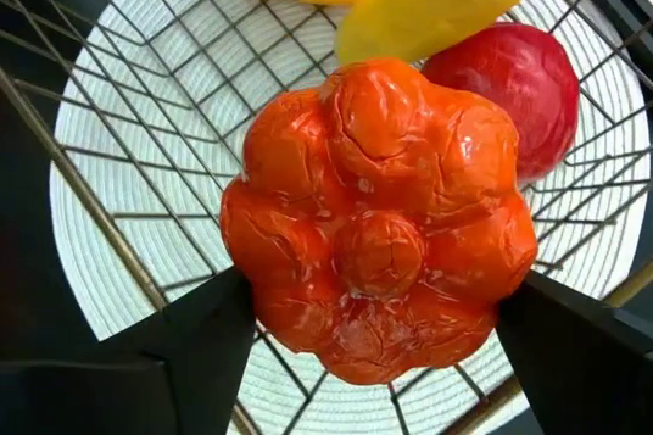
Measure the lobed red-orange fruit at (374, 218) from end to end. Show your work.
Real size ≈ 6.3 cm
Edge pixels: (244, 153), (514, 289)
Size in pixels = √((514 − 244)² + (289 − 153)²) = 302 px
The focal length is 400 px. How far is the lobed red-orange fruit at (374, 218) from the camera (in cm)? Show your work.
Depth = focal length × real size / size in pixels = 400 × 6.3 / 302 = 8.3 cm
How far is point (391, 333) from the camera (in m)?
0.084
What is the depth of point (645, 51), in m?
0.227
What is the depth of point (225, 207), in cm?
8.5
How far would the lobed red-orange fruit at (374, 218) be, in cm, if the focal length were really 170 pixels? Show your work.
Depth = focal length × real size / size in pixels = 170 × 6.3 / 302 = 3.5 cm
